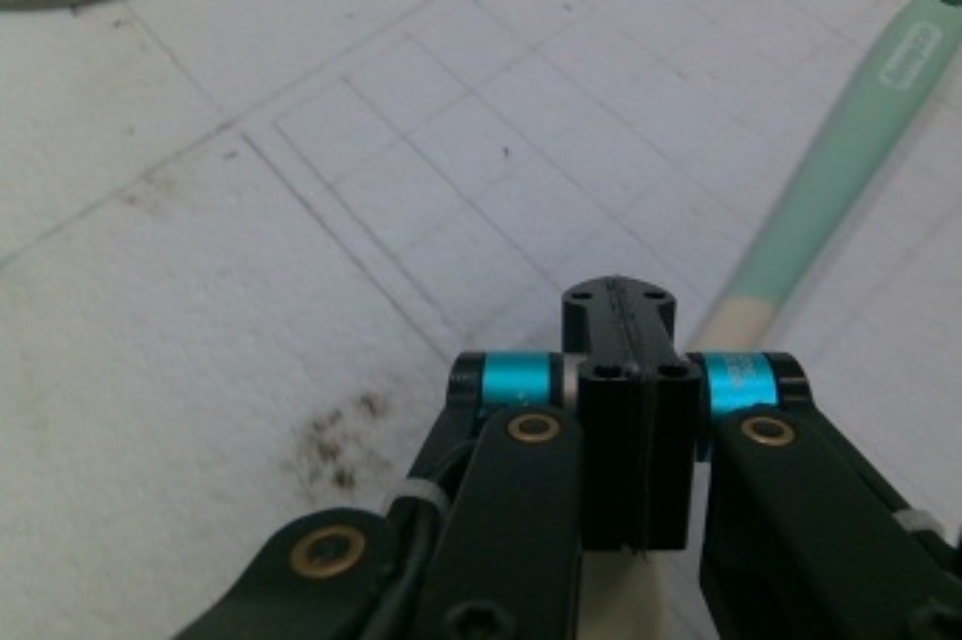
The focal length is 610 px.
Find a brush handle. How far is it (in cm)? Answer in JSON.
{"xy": [844, 145], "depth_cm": 13.9}
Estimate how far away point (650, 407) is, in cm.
7.5
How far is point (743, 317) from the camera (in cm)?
12.2
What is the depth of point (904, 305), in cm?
12.3
